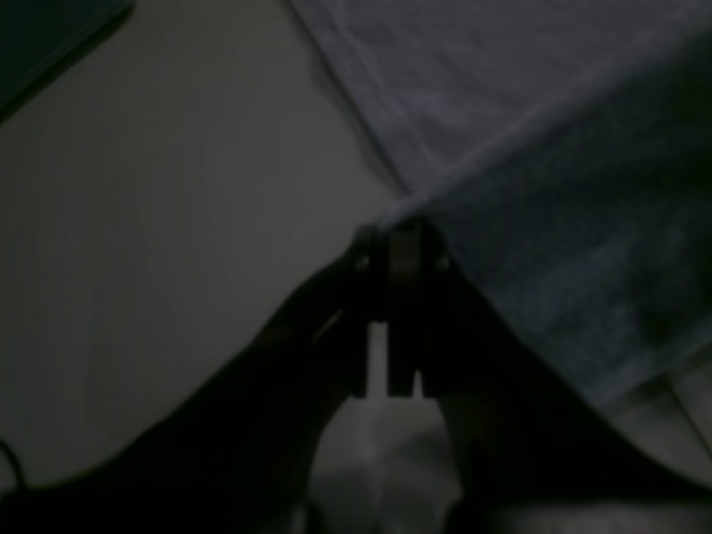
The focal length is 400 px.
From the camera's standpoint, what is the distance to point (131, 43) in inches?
12.87

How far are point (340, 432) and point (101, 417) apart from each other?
16.5cm

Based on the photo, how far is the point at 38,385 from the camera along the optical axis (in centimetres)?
29.7

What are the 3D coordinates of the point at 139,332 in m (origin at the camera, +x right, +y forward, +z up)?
(-0.136, 0.269, -0.042)

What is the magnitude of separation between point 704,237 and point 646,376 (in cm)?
6.1

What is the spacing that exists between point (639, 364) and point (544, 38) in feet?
0.529

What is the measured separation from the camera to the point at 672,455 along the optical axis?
146 millimetres

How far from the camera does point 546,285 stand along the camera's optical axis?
0.159 meters

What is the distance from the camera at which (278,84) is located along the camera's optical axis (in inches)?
10.22

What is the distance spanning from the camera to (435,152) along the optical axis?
20.8 cm

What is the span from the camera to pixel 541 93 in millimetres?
190

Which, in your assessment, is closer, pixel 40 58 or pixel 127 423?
pixel 127 423

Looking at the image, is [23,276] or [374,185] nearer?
[374,185]

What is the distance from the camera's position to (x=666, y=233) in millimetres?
153

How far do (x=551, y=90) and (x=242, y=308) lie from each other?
202 millimetres

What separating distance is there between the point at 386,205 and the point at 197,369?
0.480ft

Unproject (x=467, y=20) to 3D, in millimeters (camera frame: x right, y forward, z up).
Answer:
(61, 213, 133)

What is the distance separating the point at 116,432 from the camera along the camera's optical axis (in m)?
0.262

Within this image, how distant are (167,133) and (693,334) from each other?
0.323m

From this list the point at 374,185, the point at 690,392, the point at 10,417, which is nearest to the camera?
the point at 690,392

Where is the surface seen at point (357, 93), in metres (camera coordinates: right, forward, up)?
(0.002, 0.232, 0.099)

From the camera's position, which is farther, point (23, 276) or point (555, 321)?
point (23, 276)

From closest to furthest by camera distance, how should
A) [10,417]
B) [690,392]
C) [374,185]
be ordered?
[690,392] < [374,185] < [10,417]
